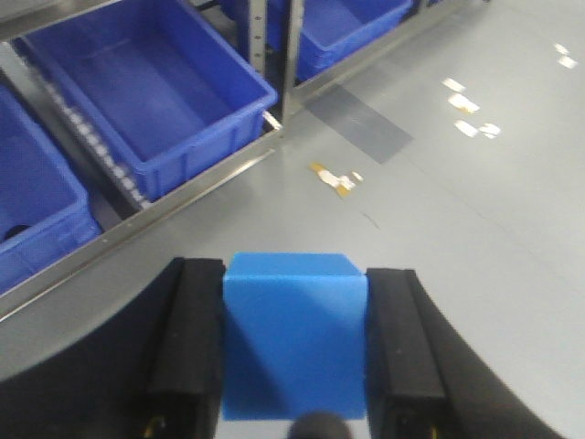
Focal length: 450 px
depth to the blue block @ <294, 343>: 0.118 m
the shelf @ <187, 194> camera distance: 1.078 m
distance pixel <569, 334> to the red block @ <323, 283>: Can't see any red block
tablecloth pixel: No tablecloth in view
